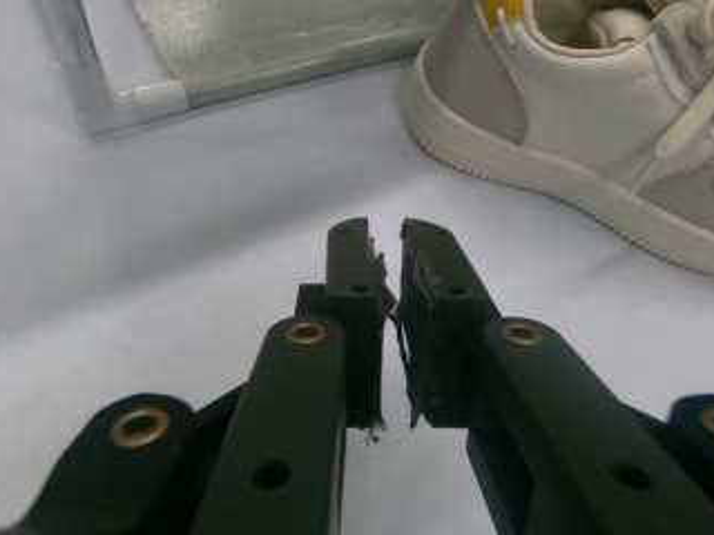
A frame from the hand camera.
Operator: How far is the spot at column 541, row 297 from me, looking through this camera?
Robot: 16.3 cm.
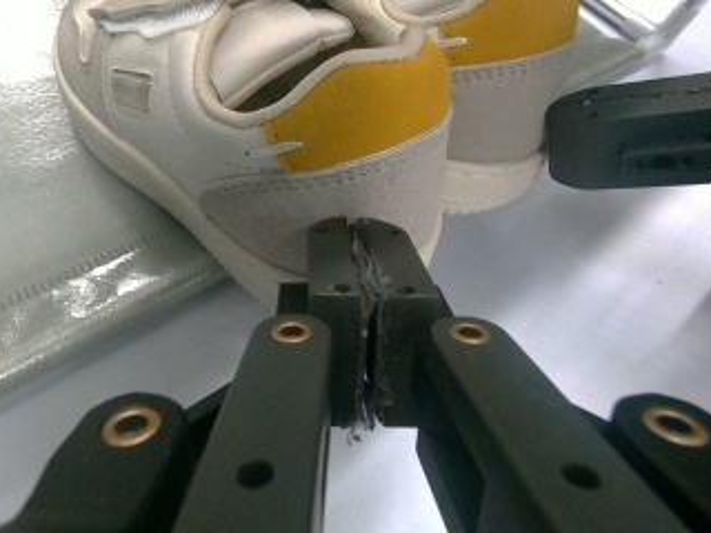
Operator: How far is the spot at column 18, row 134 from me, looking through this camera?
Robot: 15.9 cm.
